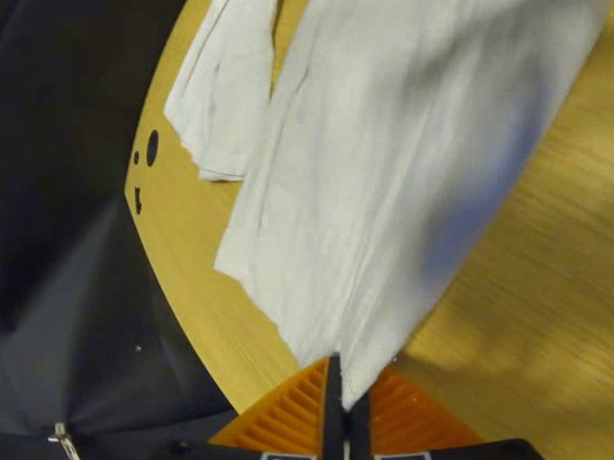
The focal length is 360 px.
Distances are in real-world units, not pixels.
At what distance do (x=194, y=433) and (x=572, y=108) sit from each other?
0.695 m

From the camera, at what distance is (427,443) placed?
0.248ft

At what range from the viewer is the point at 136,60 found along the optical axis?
0.444m

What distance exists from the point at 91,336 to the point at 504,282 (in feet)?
2.166

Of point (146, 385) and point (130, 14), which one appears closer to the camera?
point (130, 14)

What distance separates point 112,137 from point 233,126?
1.252 feet

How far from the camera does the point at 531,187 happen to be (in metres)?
0.103

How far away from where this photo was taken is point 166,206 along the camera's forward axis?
397 millimetres

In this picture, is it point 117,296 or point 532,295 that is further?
point 117,296

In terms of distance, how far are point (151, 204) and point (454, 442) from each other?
45.8cm

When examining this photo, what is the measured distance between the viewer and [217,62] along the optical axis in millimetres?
284

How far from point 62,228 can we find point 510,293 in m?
0.636

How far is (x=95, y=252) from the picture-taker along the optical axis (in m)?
0.558

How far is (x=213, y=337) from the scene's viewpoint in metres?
0.291

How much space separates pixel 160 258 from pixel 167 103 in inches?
8.63

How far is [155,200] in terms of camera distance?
431 millimetres

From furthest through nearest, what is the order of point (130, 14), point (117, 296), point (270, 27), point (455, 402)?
point (117, 296) > point (130, 14) > point (270, 27) > point (455, 402)

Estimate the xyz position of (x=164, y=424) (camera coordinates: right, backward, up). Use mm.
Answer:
(-270, -506, -403)

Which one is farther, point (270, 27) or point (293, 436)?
point (270, 27)

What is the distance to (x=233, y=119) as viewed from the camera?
25.4 cm

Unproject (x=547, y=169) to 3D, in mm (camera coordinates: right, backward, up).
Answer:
(83, -98, 23)

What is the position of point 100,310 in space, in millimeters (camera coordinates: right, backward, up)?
(-385, -551, -172)

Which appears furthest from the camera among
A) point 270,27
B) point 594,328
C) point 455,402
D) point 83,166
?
point 83,166
